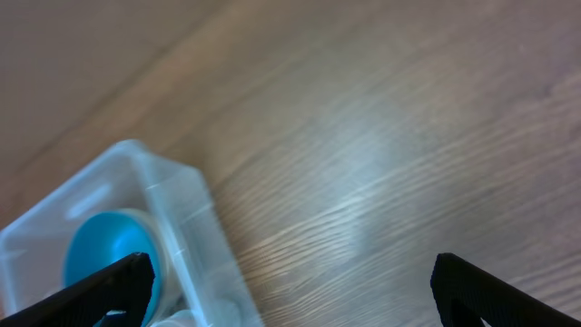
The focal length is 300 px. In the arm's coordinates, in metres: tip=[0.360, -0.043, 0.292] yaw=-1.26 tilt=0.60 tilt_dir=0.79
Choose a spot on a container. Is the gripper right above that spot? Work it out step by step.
Container: pixel (184, 216)
Where the gripper would land: (359, 211)
Offset right in the picture ≈ -0.265 m
Offset up in the picture ≈ -0.016 m
Picture right, in the arm's axes = (cos(yaw), sin(yaw)) = (cos(-1.26), sin(-1.26)) = (0.306, -0.952)
Picture up, in the arm's axes = (-sin(yaw), cos(yaw)) = (0.952, 0.306)
Move = offset right × picture right + offset up × picture up = -0.265 × (0.306, -0.952) + (-0.016) × (0.952, 0.306) = (-0.096, 0.247) m
Goal = tip + move = (0.360, -0.043) + (-0.096, 0.247) = (0.264, 0.204) m
Distance to move = √((-0.096)² + 0.247²) = 0.265 m
Lined up (within 0.02 m)? 0.265 ≥ 0.02, so no
